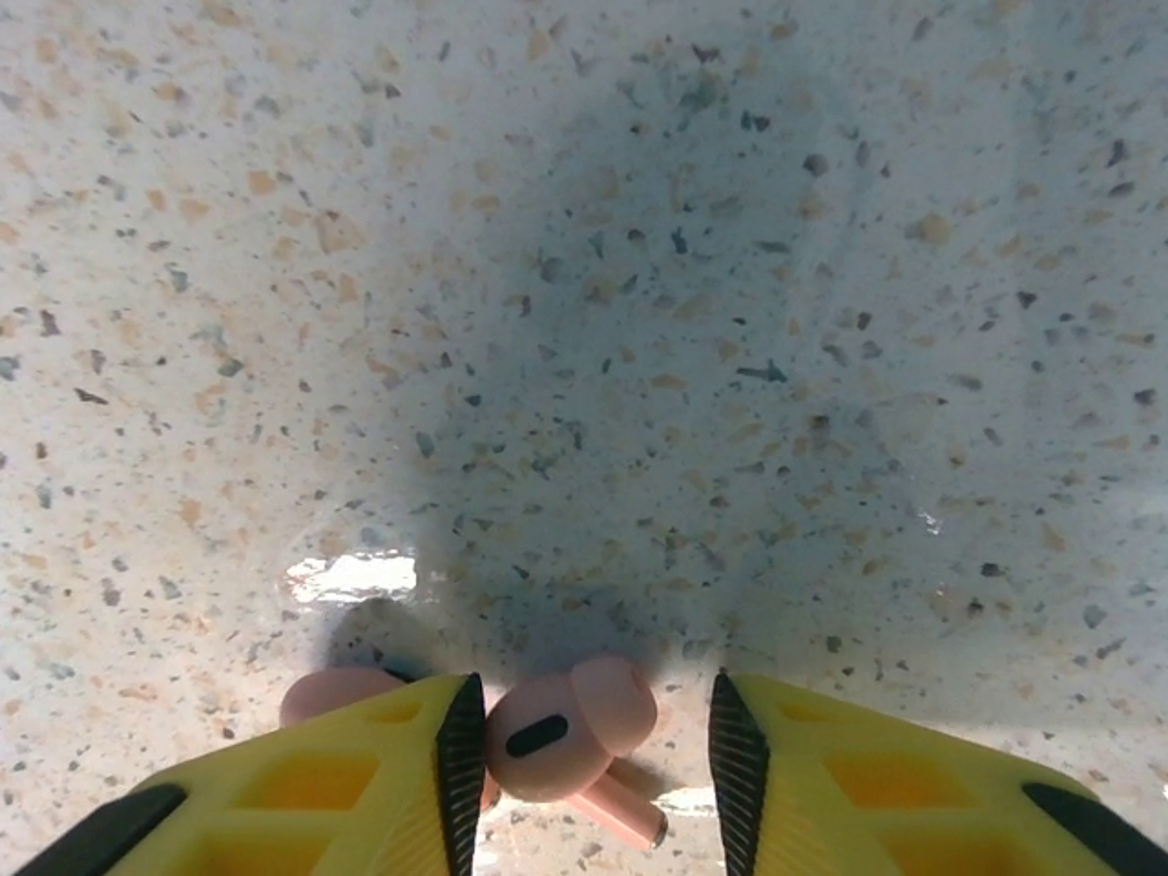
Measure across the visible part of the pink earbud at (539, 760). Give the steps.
Actual span ≈ 1.8 cm
Endpoints: (489, 765), (633, 751)
Span in pixels = √((633 − 489)² + (765 − 751)²) = 145 px
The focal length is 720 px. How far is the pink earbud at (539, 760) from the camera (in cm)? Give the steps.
Depth = focal length × actual span ÷ span in pixels = 720 × 1.8 ÷ 145 = 8.9 cm
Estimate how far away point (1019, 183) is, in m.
0.072
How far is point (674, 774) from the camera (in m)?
0.102
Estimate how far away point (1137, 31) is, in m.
0.067
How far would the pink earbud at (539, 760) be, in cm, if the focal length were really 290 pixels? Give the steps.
Depth = focal length × actual span ÷ span in pixels = 290 × 1.8 ÷ 145 = 3.6 cm
